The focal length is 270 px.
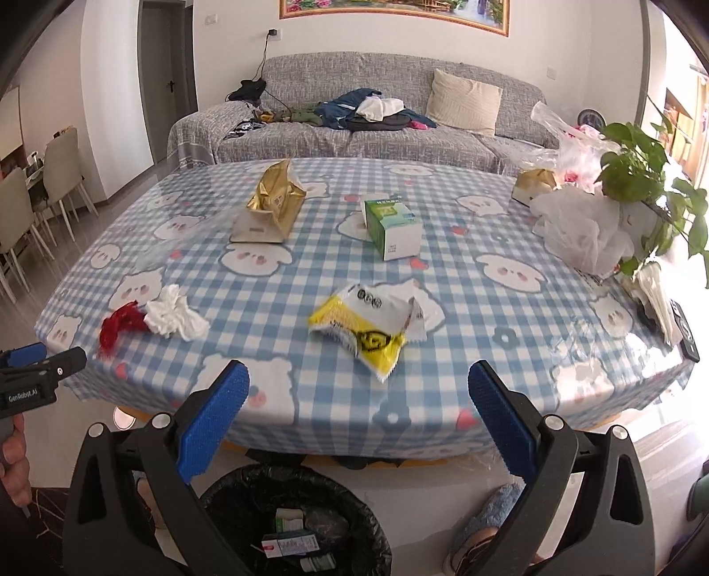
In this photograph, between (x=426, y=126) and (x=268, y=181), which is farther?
(x=426, y=126)

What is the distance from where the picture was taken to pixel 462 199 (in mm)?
478

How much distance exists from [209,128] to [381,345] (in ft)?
4.22

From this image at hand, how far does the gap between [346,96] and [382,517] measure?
1.67 meters

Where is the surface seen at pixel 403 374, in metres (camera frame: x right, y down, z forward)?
(0.036, 0.073, 0.223)

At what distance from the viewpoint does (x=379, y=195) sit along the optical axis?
46.7 cm

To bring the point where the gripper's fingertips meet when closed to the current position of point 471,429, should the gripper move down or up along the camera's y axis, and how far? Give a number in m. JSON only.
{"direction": "down", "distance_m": 0.086}

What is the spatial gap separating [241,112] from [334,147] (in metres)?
0.71

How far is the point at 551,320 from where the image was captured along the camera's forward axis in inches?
10.55

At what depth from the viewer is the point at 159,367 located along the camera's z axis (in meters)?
0.21

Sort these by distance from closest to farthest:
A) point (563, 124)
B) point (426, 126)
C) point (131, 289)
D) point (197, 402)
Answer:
1. point (197, 402)
2. point (131, 289)
3. point (563, 124)
4. point (426, 126)

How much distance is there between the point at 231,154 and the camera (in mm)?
1040

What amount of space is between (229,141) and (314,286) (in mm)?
1121

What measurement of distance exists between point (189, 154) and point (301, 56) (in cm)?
95.0

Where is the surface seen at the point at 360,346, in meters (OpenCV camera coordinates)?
(0.000, 0.048, 0.223)

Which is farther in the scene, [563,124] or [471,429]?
[563,124]

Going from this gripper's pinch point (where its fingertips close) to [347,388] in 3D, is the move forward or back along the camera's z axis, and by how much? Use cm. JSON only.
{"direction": "forward", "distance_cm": 8.4}

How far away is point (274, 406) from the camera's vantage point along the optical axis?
197 mm

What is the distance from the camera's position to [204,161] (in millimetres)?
1040

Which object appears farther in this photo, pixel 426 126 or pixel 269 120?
pixel 269 120

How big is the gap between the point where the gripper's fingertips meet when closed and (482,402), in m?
0.06

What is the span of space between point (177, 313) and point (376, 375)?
0.20m

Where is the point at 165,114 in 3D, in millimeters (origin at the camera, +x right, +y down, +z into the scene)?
(-2440, -2157, 2207)

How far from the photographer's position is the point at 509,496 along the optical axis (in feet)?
1.36

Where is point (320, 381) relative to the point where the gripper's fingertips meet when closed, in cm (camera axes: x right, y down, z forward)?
(-3.5, 4.1, 8.7)

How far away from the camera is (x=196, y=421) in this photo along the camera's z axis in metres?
0.07

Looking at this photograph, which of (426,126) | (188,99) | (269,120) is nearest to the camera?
(426,126)
